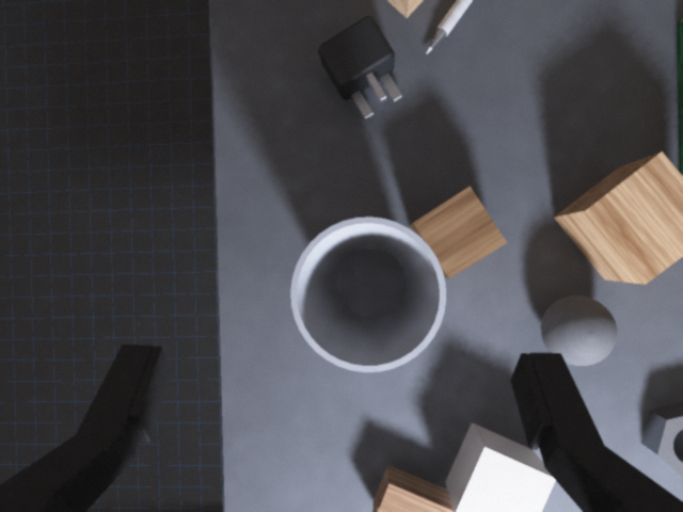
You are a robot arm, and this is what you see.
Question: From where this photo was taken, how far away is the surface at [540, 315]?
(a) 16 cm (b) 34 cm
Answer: (b) 34 cm

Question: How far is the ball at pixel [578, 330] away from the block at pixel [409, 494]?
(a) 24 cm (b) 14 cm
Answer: (b) 14 cm

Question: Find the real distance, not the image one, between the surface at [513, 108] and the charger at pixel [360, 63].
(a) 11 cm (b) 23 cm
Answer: (a) 11 cm

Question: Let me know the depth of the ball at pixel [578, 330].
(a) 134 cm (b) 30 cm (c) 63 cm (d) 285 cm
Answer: (b) 30 cm

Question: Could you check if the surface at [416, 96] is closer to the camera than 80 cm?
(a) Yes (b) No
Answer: (a) Yes

